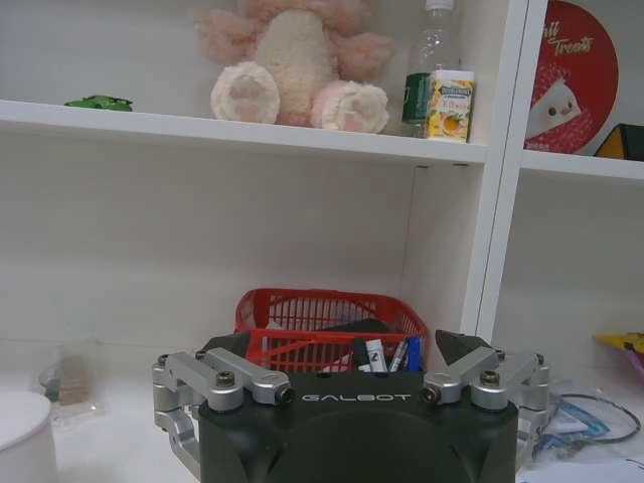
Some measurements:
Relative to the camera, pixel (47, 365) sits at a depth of 55.6cm.
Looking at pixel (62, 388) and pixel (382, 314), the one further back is pixel (382, 314).
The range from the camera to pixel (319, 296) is 65.3cm.
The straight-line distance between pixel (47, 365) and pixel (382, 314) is 49.9cm.
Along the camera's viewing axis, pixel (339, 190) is 63.3cm out.
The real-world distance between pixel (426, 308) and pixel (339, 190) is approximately 22.7cm.
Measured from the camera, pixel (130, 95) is 58.5cm away.
